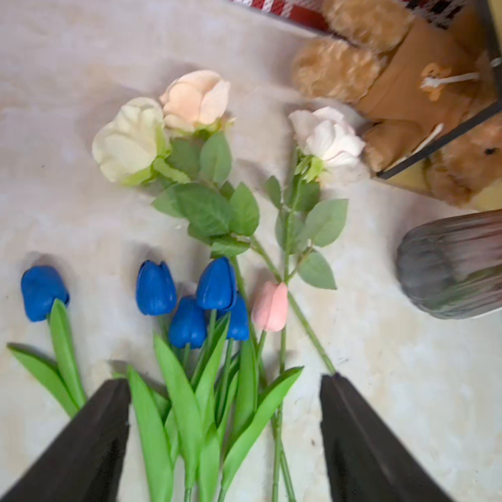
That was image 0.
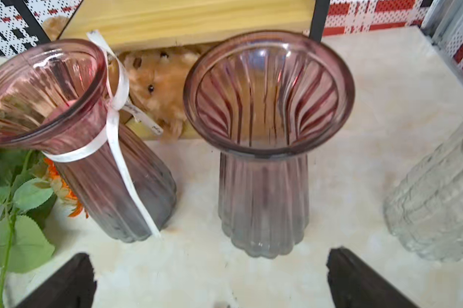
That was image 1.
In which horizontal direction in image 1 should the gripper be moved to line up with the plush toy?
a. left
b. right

a

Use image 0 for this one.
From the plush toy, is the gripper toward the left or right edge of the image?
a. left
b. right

a

